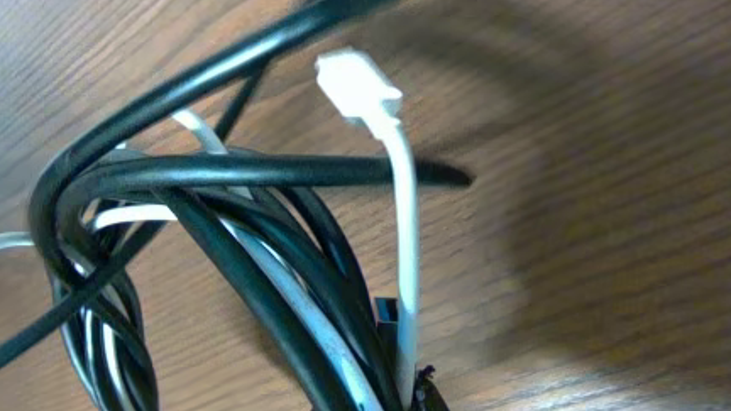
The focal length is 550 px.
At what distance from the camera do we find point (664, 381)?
12.9 centimetres

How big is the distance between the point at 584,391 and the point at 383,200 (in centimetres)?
8.0

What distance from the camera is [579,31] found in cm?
15.2

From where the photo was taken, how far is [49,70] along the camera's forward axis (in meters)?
0.292

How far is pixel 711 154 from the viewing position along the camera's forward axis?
13.1 cm

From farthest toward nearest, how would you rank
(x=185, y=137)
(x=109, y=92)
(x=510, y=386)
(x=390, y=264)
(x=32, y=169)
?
(x=32, y=169)
(x=109, y=92)
(x=185, y=137)
(x=390, y=264)
(x=510, y=386)

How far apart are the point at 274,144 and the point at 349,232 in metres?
0.047

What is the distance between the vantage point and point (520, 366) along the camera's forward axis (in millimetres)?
147

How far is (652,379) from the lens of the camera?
131 millimetres

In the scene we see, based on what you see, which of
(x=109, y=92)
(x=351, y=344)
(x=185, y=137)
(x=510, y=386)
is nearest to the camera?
(x=351, y=344)

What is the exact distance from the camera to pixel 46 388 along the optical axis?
259 millimetres

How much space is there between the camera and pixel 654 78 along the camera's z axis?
0.141m

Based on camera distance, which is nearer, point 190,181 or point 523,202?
point 190,181

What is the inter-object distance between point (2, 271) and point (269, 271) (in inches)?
10.86

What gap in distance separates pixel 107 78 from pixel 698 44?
0.242m

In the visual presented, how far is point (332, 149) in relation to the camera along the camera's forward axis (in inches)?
7.47

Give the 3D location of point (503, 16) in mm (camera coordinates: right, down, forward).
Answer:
(40, -55, 164)

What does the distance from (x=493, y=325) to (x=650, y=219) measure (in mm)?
49

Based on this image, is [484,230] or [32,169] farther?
[32,169]

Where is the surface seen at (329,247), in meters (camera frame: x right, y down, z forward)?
(-0.006, 0.007, 0.096)

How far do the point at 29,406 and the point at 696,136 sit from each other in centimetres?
30.4

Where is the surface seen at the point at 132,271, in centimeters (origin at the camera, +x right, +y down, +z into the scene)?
(-10.1, 2.9, 23.6)

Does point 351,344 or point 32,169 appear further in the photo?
point 32,169
